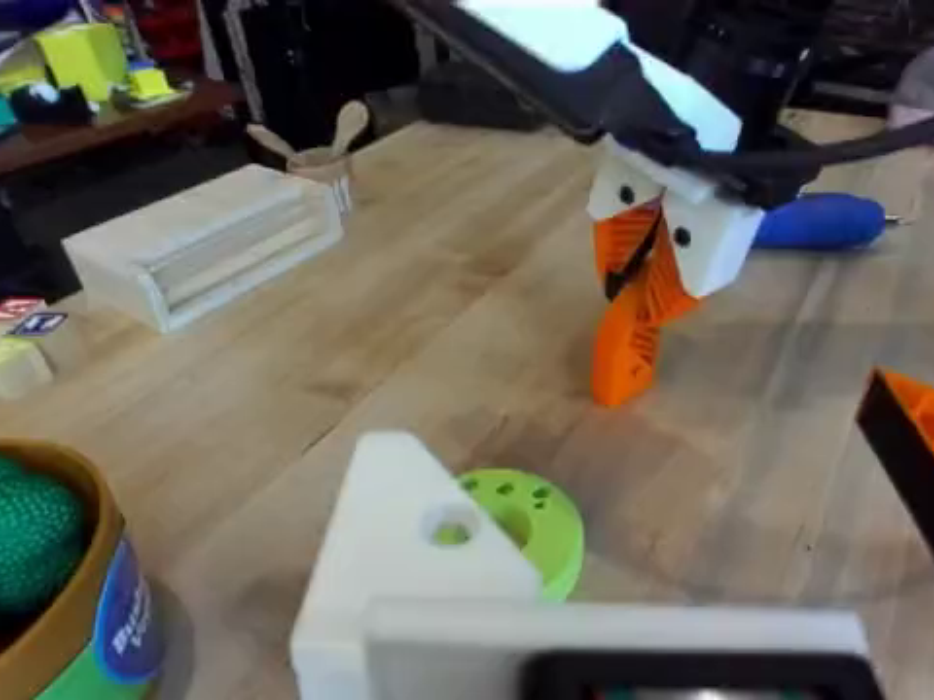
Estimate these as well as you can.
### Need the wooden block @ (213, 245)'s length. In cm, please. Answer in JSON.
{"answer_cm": 22.0}

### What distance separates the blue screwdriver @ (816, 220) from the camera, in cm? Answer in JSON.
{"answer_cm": 58.7}

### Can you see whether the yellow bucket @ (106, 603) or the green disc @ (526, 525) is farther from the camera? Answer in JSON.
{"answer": "green disc"}

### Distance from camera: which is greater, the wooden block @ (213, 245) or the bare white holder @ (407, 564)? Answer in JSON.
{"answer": "wooden block"}

